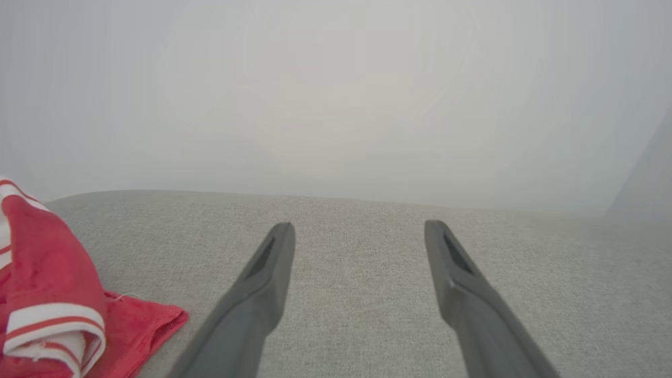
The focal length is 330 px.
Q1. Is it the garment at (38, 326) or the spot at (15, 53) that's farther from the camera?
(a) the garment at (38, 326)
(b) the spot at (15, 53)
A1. b

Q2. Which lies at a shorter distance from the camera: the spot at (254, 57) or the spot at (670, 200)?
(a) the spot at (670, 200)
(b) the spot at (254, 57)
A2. b

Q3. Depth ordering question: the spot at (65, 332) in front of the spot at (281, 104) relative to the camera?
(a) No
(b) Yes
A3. b

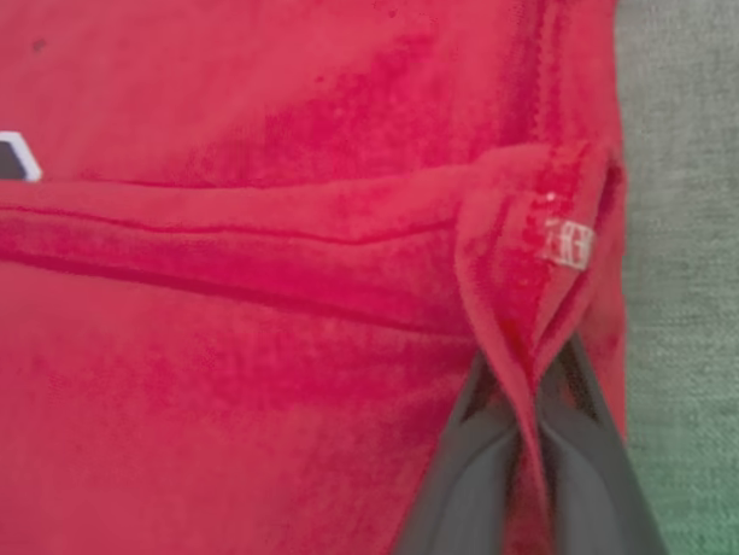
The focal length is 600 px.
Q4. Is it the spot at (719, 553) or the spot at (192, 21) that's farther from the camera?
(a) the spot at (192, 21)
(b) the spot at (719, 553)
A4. a

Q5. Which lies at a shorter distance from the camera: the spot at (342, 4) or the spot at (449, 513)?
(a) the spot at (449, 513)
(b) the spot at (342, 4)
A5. a

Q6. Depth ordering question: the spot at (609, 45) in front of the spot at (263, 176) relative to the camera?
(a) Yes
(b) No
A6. a

